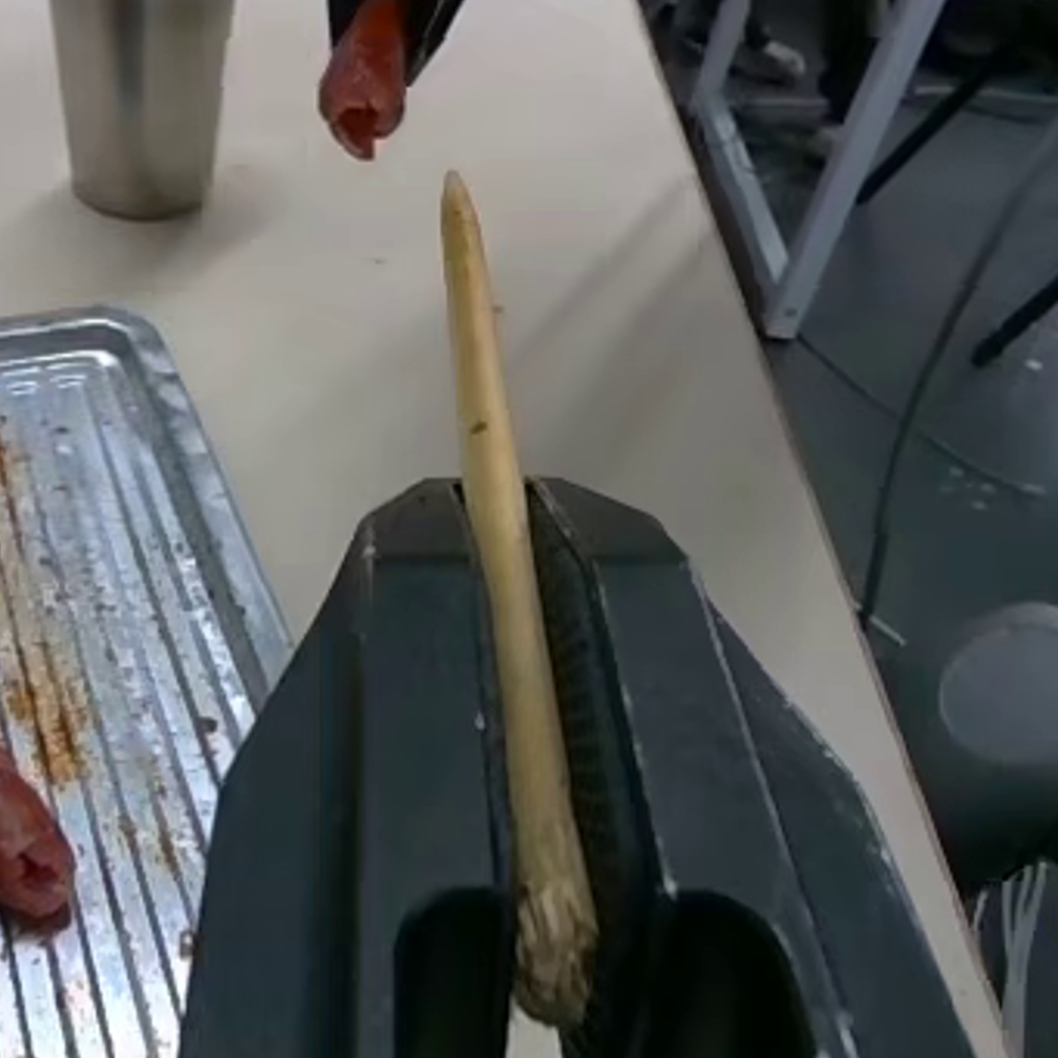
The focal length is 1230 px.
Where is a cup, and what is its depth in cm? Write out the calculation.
Pixel: (141, 32)
Edge pixels: (57, 63), (221, 63)
Apparent size = 221 - 57 = 164 px
True size ~ 5.1 cm
Depth = focal length * true size / apparent size = 1230 * 5.1 / 164 = 38.2 cm
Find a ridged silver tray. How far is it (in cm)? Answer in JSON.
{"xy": [23, 466], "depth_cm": 30.5}
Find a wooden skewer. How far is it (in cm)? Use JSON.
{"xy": [553, 892], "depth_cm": 6.4}
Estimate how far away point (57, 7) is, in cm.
37.4
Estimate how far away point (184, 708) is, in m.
0.254
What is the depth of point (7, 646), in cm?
26.4
